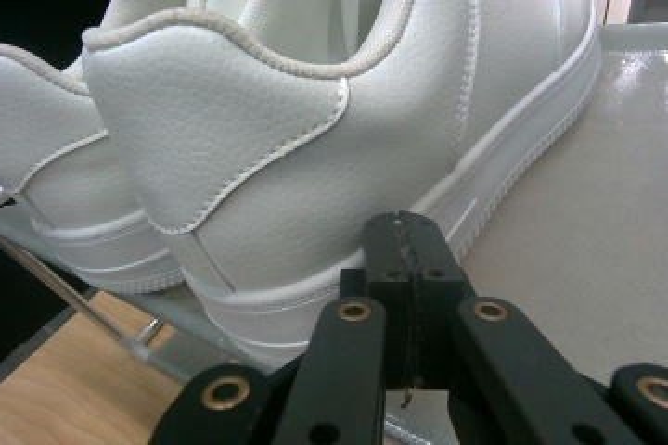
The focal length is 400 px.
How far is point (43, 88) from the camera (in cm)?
11.7
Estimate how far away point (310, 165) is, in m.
0.086
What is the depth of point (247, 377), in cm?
5.9
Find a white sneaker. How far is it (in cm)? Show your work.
Location: (38, 127)
Edge pixels: (0, 44), (119, 291)
Size in pixels = √((119 − 0)² + (291 − 44)²) = 274 px
True size ≈ 9.1 cm
Depth = focal length × true size / size in pixels = 400 × 9.1 / 274 = 13.3 cm
